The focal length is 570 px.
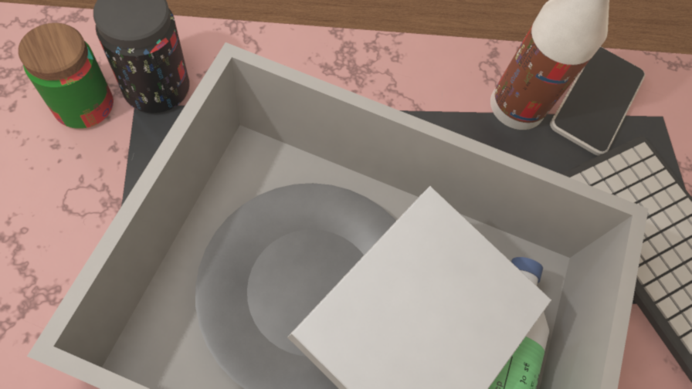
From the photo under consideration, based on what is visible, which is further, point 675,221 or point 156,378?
point 675,221

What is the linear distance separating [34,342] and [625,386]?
0.551 metres

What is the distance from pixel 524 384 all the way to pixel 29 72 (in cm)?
51.6

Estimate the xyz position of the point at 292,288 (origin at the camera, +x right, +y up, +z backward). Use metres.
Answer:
(-0.051, -0.090, -0.547)

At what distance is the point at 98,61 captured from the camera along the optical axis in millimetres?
639

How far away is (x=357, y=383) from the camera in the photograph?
0.420 metres

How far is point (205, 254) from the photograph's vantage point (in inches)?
21.32

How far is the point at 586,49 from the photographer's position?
0.531 meters

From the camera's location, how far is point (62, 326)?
0.404m

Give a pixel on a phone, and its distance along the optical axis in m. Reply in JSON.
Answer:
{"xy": [598, 101], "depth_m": 0.677}

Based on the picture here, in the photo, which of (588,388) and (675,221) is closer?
(588,388)

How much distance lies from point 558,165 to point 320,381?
1.164ft

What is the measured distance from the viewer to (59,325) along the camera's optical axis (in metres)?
0.404

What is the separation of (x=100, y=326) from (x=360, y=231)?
0.249 meters

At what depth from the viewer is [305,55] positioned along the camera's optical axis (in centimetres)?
67.2

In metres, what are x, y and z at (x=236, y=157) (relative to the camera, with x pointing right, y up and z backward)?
(-0.115, 0.039, -0.603)

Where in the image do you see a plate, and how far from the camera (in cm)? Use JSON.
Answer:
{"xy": [279, 278], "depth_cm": 55.0}

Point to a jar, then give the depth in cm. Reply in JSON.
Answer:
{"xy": [143, 52], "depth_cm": 52.4}

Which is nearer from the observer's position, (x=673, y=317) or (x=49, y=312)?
(x=49, y=312)

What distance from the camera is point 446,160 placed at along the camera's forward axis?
1.726 feet

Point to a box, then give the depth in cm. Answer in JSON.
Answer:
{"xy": [422, 308], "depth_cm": 45.0}
